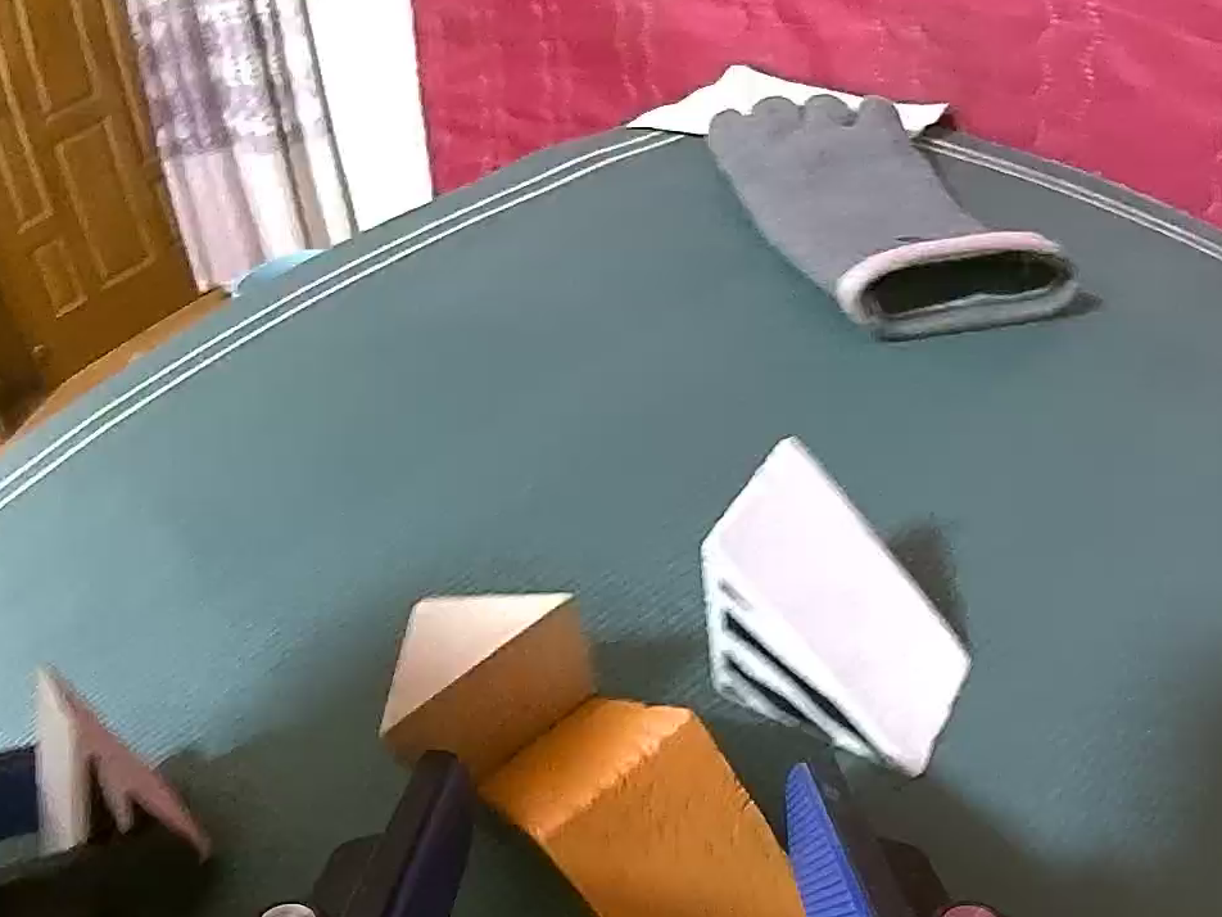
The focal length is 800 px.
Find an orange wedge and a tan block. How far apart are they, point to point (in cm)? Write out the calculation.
Orange wedge: at (661, 876), depth: about 10.8 cm
Tan block: at (479, 678), depth: about 11.8 cm
Difference across the image: about 3.9 cm
Depth difference = 11.8 - 10.8 = 1.0 cm
Straight-line distance = sqrt(difference across the image^2 + depth difference^2) = sqrt(3.9^2 + 1.0^2) = 4.0 cm
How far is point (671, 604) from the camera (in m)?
0.17
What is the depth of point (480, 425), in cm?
21.5
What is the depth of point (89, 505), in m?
0.22
